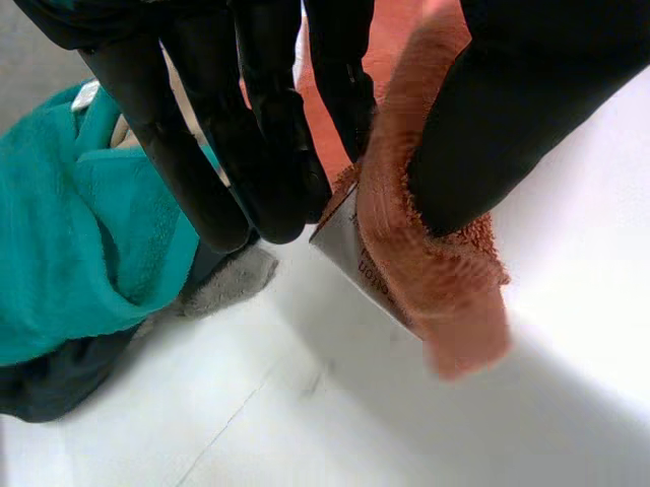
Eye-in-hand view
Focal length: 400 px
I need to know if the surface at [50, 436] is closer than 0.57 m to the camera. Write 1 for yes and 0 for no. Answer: 1
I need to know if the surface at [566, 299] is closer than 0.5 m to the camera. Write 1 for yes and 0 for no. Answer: 1
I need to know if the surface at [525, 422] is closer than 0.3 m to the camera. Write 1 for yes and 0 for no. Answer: 1
